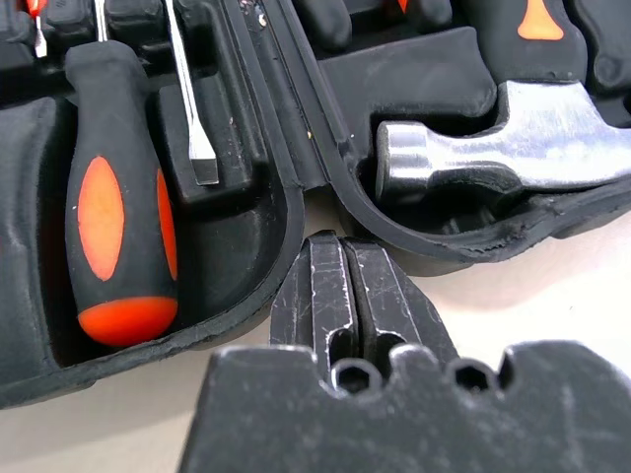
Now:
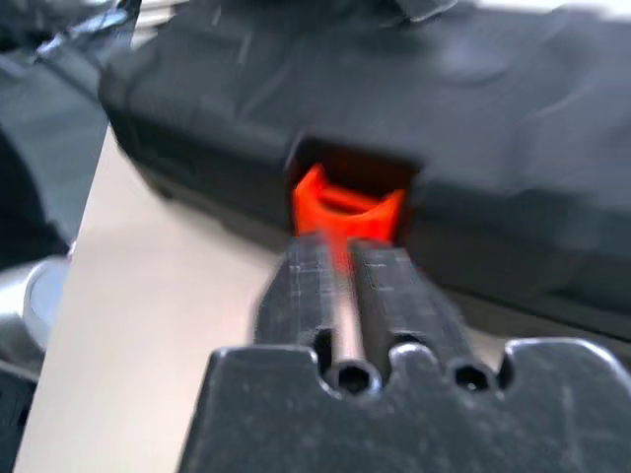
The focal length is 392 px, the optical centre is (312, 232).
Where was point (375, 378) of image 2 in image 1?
on the gripper
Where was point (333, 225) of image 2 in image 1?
moved
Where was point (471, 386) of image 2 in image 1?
on the gripper
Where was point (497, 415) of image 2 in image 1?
on the gripper
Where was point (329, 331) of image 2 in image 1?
on the gripper
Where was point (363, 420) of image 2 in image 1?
on the gripper
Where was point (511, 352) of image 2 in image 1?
on the gripper
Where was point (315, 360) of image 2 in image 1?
on the gripper
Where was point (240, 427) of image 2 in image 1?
on the gripper
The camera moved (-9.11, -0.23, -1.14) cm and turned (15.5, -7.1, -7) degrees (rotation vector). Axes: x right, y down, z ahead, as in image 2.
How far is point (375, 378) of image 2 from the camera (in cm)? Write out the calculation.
In image 1: it moves with the camera, so can't triangulate
Depth ≈ 5.9 cm
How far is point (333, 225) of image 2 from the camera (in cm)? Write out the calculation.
In image 1: it moved, so can't triangulate
Depth ≈ 11.0 cm
